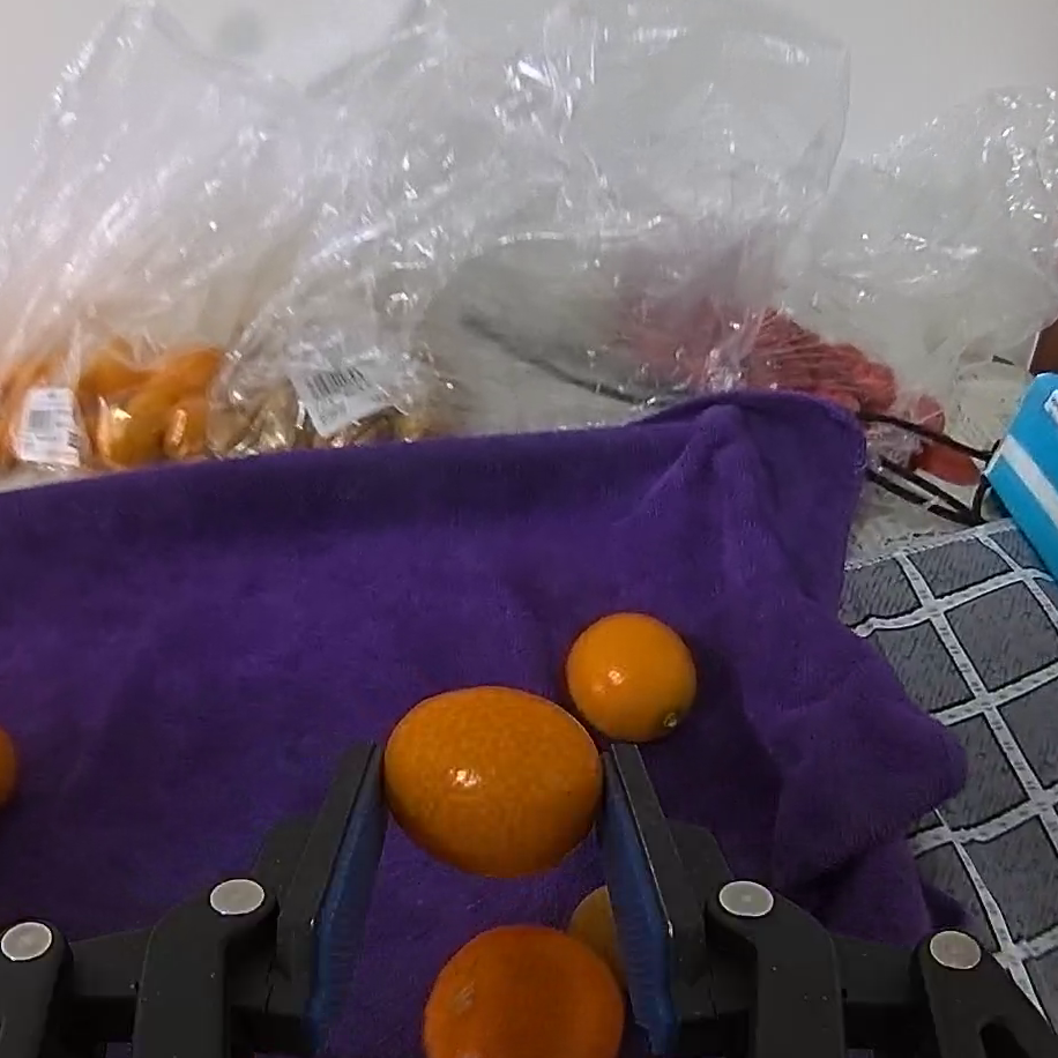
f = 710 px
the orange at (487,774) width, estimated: 0.033 metres
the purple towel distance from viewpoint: 0.219 metres
